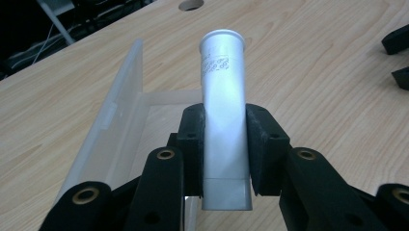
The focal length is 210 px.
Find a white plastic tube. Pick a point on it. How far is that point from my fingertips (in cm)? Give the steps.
Where the fingertips would meet: at (222, 129), depth ~ 11.4 cm
White plastic tube: at (223, 91), depth ~ 9.6 cm
Ahead = object depth - fingertip depth = 9.6 - 11.4 = -1.8 cm
Right of the fingertips ~ -0.1 cm
Down from the fingertips ~ -1.9 cm
Distance = sqrt(ahead**2 + right**2 + down**2) = sqrt((-1.8)**2 + (-0.1)**2 + (-1.9)**2) = 2.6 cm
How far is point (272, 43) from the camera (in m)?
0.285
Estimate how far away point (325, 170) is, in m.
0.064
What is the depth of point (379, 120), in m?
0.189
